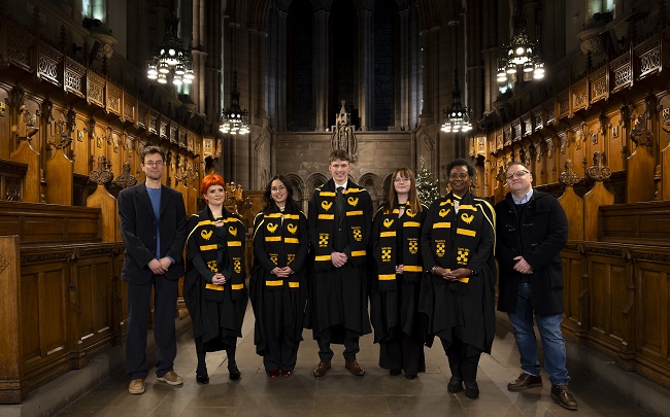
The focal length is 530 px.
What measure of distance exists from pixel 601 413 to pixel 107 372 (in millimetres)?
4089

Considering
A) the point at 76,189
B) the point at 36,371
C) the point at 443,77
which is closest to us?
the point at 36,371

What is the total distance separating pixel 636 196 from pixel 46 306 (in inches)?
346

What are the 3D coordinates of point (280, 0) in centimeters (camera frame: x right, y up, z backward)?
(-300, 1154, -2923)

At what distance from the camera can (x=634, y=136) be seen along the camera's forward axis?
8.62 metres

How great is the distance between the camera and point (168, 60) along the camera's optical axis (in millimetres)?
11836

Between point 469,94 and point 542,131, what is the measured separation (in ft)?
28.6

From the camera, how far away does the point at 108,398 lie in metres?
4.18

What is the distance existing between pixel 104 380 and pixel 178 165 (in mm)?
13337

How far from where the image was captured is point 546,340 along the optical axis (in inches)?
163

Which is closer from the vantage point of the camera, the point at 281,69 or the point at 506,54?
the point at 506,54

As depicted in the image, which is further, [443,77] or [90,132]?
[443,77]

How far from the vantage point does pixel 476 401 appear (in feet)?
13.5

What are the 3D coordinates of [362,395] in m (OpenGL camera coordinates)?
(0.22, -1.50, -4.22)

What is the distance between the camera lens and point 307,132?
2700 cm

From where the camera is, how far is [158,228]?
452 cm

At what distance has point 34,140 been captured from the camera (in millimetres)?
9039

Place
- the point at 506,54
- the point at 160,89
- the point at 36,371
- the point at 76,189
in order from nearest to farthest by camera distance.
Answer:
the point at 36,371 < the point at 76,189 < the point at 506,54 < the point at 160,89

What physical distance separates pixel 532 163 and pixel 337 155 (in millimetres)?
11777

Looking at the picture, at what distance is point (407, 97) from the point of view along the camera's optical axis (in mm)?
29188

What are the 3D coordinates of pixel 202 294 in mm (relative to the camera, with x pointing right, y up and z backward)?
(-1167, -763, -4645)

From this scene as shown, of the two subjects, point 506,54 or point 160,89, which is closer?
point 506,54

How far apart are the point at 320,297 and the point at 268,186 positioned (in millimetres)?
1117
